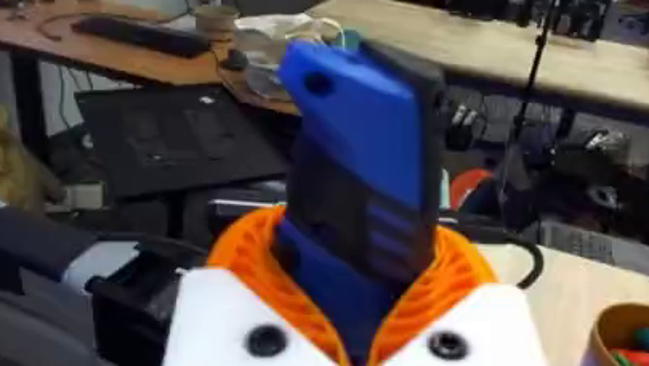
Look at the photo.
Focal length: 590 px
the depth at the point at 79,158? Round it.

8 feet

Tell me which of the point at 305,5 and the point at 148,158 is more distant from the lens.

the point at 305,5

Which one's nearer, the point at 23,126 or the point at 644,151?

the point at 23,126

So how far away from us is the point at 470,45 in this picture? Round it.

7 feet

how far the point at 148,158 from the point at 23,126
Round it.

6 feet

